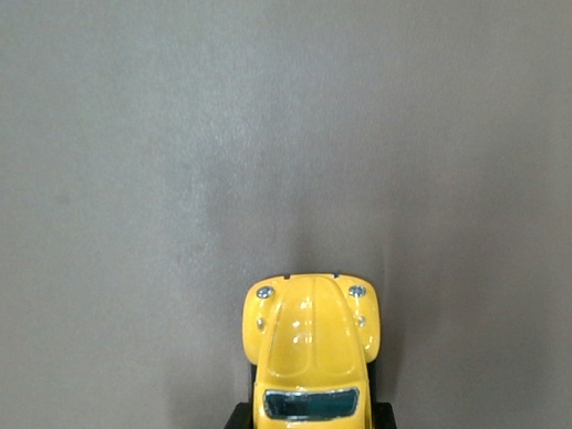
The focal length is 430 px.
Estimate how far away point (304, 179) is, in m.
0.155
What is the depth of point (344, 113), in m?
0.153
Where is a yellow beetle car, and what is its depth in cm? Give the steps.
Position in the image: (310, 324)
Edges: (253, 399), (370, 399)
Apparent span = 370 - 253 = 117 px
Real span ~ 3.7 cm
Distance = focal length * real span / apparent span = 430 * 3.7 / 117 = 13.6 cm
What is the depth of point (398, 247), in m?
0.159
